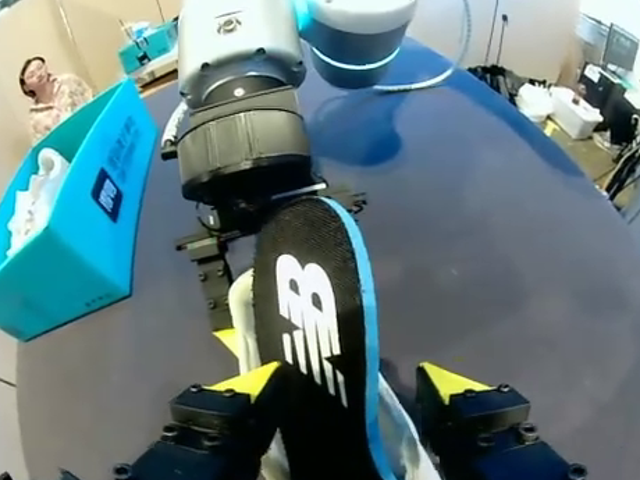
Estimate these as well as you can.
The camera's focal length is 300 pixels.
1. How far does the camera sit from the surface at (199, 59)?
A. 72mm
B. 150mm
B
2. From this vantage point, how far off is the surface at (425, 153)?
A. 351mm
B. 190mm
A
3. What's the 3D distance the surface at (489, 415) to the surface at (455, 355)?
A. 172mm
B. 260mm
A
4. Roughly how far is the surface at (425, 153) from the surface at (476, 288) in the actual scene?
A. 116mm
B. 192mm
B
5. Which sits further from the lens, the surface at (330, 21) or the surface at (489, 415)?
A. the surface at (489, 415)
B. the surface at (330, 21)
B
